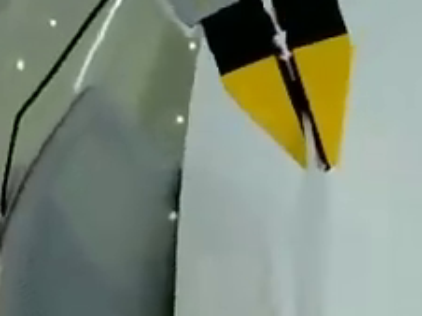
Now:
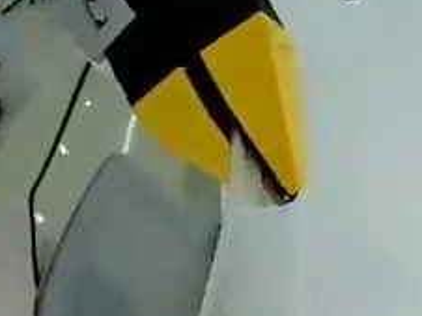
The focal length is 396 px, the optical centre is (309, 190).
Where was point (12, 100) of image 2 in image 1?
out of view
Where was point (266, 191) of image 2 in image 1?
moved
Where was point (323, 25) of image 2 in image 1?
out of view
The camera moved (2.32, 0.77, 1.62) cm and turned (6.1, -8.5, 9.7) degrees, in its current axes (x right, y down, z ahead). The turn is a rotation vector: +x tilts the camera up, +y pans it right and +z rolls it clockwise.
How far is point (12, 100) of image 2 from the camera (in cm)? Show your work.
Same point in image 1: out of view, so can't triangulate
Depth by eye ≈ 262.4 cm
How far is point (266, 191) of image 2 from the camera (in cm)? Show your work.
Same point in image 1: it moved, so can't triangulate
Depth by eye ≈ 11.1 cm
